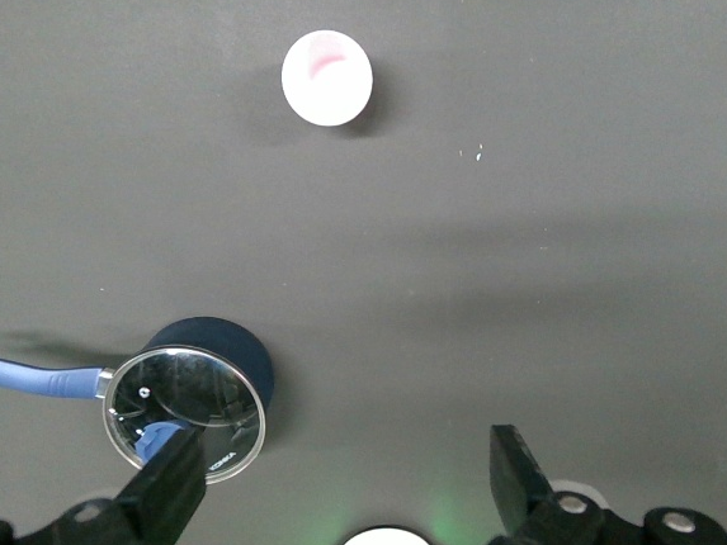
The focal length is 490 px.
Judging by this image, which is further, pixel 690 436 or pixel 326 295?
pixel 690 436

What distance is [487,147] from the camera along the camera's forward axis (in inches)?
19.93

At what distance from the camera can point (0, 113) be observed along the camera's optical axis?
1.664 ft

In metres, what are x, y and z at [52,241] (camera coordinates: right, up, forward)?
(-0.343, 0.035, 0.550)

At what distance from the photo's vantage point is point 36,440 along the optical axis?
2.086ft

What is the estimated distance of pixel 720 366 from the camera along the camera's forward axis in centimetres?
58.3

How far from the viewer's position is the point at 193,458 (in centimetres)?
14.7

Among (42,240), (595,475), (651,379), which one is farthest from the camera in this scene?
(595,475)

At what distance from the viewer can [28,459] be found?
64.6 cm

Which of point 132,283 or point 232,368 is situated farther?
point 132,283

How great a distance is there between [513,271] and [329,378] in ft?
0.83

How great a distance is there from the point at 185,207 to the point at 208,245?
47 mm

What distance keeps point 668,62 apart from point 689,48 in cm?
2.3

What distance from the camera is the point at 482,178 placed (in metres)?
0.52

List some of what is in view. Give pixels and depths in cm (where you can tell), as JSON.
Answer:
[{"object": "glass lid", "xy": [187, 413]}, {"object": "blue handle", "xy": [32, 375], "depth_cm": 51.1}, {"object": "dark blue pot", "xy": [222, 349], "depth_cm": 52.2}]

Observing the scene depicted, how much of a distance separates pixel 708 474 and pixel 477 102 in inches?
22.76

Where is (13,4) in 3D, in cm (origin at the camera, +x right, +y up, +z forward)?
(-33.1, 25.4, 47.5)

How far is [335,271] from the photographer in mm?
555
